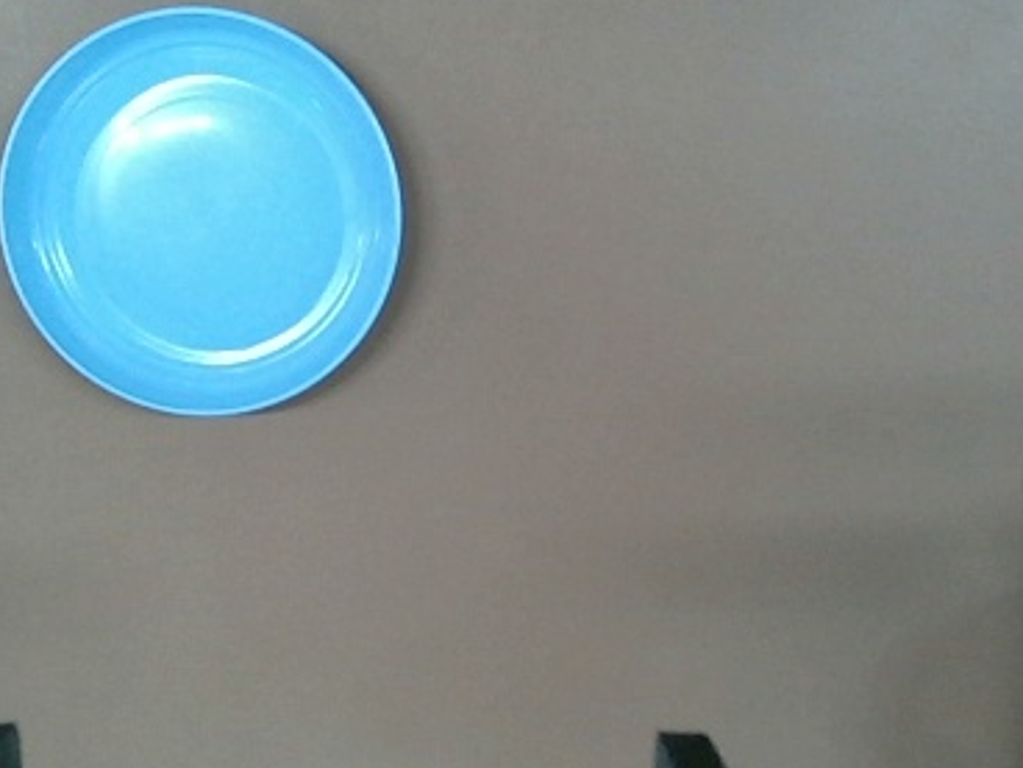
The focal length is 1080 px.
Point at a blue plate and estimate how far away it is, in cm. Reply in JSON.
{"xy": [198, 187], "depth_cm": 54.6}
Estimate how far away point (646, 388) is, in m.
0.561
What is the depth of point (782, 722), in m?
0.592
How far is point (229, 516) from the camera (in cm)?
58.1
